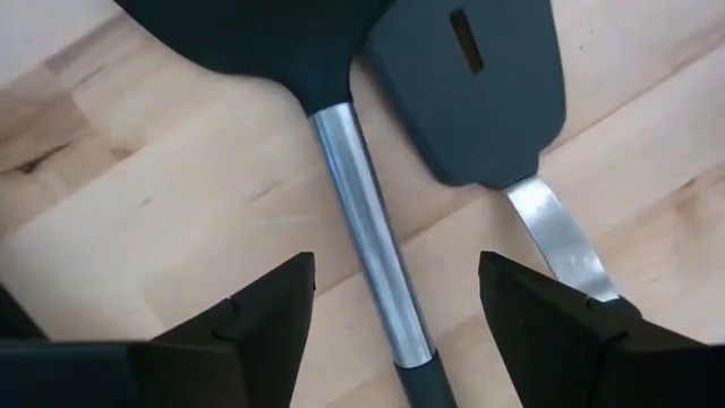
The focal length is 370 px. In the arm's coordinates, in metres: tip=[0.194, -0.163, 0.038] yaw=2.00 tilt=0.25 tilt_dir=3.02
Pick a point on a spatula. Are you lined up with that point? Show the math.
Spatula: pixel (288, 41)
Where the gripper would land: (376, 239)
Gap right in the image ≈ -0.034 m
Gap up in the image ≈ 0.080 m
Image right, in the arm's axes = (cos(yaw), sin(yaw)) = (cos(2.00), sin(2.00)) = (-0.416, 0.909)
Image up, in the arm's axes = (-sin(yaw), cos(yaw)) = (-0.909, -0.416)
Move = gap right × image right + gap up × image up = -0.034 × (-0.416, 0.909) + 0.080 × (-0.909, -0.416) = (-0.059, -0.064) m
Goal = tip + move = (0.194, -0.163) + (-0.059, -0.064) = (0.135, -0.227) m
Distance to move = √((-0.059)² + (-0.064)²) = 0.087 m
Lined up (within 0.02 m)? 0.087 ≥ 0.02, so no
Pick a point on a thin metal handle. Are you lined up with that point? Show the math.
Thin metal handle: pixel (333, 120)
Where the gripper would land: (376, 239)
Gap right in the image ≈ -0.016 m
Gap up in the image ≈ 0.049 m
Image right, in the arm's axes = (cos(yaw), sin(yaw)) = (cos(2.00), sin(2.00)) = (-0.416, 0.909)
Image up, in the arm's axes = (-sin(yaw), cos(yaw)) = (-0.909, -0.416)
Move = gap right × image right + gap up × image up = -0.016 × (-0.416, 0.909) + 0.049 × (-0.909, -0.416) = (-0.038, -0.035) m
Goal = tip + move = (0.194, -0.163) + (-0.038, -0.035) = (0.156, -0.198) m
Distance to move = √((-0.038)² + (-0.035)²) = 0.052 m
Lined up (within 0.02 m)? 0.052 ≥ 0.02, so no
